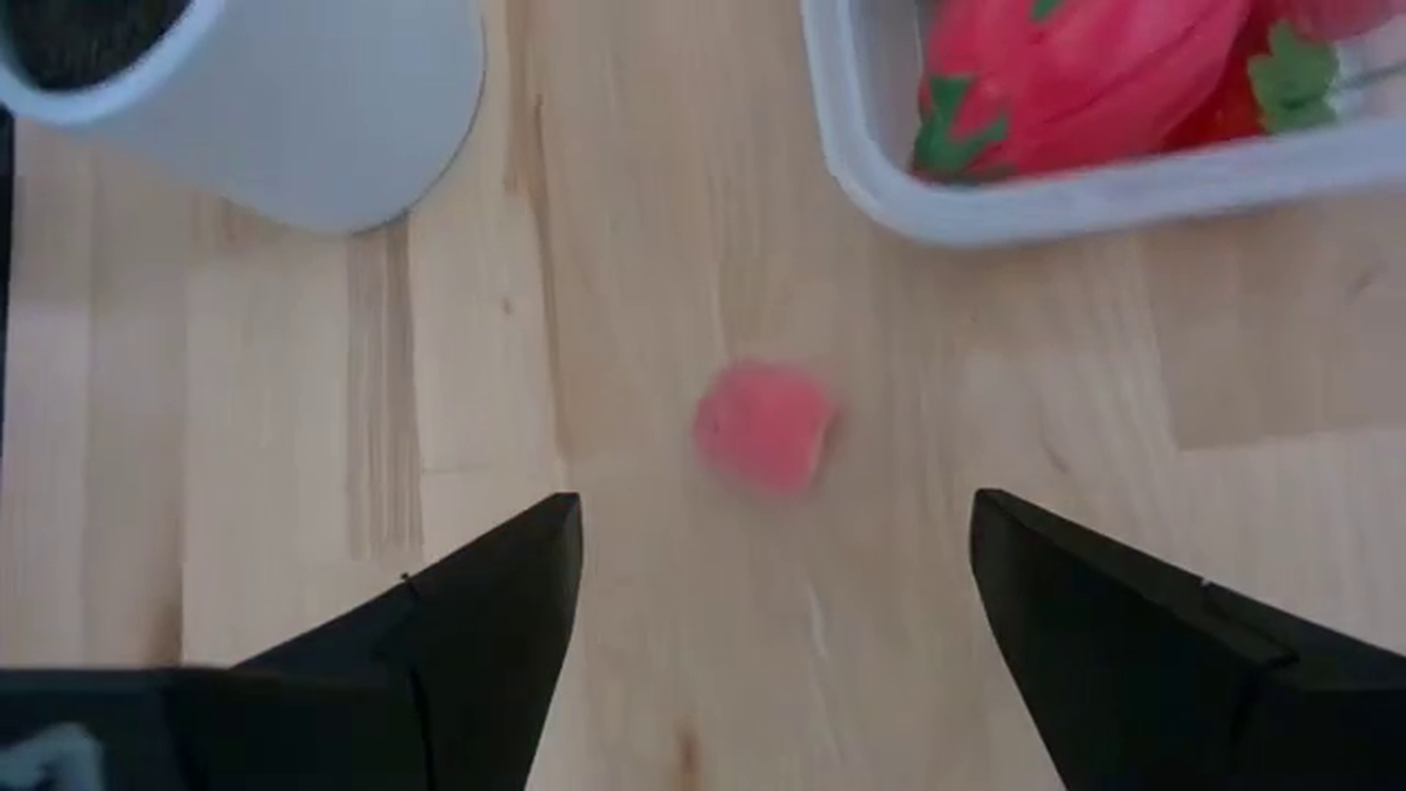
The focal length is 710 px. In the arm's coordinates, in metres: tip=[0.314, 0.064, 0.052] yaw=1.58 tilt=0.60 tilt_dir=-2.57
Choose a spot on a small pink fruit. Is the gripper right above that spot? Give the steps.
Small pink fruit: pixel (761, 425)
Going straight down, the gripper lands at: (836, 513)
Error right in the picture ≈ -0.011 m
Error up in the picture ≈ 0.018 m
Picture right, in the arm's axes = (cos(yaw), sin(yaw)) = (cos(1.58), sin(1.58)) = (-0.009, 1.000)
Picture up, in the arm's axes = (-sin(yaw), cos(yaw)) = (-1.000, -0.009)
Move = error right × picture right + error up × picture up = -0.011 × (-0.009, 1.000) + 0.018 × (-1.000, -0.009) = (-0.018, -0.011) m
Goal = tip + move = (0.314, 0.064) + (-0.018, -0.011) = (0.296, 0.053) m
Length of the move = √((-0.018)² + (-0.011)²) = 0.021 m
Lined up (within 0.02 m)? 0.021 ≥ 0.02, so no
